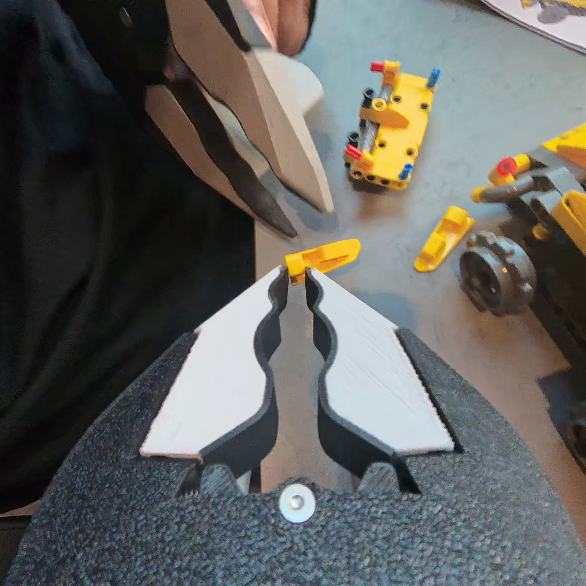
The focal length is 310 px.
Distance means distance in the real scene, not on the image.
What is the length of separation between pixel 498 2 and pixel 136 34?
221 millimetres

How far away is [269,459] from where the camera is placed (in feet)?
0.54

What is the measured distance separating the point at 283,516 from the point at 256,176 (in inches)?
5.96

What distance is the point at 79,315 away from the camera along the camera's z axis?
17.3cm

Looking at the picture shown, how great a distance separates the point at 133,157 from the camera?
20.2 cm

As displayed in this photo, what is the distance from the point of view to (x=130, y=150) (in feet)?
0.66

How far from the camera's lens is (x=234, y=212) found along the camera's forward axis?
0.838ft

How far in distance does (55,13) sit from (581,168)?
30.0 cm

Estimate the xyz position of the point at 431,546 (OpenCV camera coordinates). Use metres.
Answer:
(0.021, 0.038, 0.045)

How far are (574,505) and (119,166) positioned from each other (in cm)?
28.4

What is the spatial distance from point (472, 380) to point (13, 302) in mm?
230

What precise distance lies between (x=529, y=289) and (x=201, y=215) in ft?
0.66

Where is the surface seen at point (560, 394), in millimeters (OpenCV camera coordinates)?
(121, 46, 139)

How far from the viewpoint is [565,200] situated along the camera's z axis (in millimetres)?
119

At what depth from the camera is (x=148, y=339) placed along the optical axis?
0.692 ft

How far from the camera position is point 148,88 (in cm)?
15.8

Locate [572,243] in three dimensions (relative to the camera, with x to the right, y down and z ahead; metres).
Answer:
(0.112, -0.020, 0.125)

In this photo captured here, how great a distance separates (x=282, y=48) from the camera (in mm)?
178
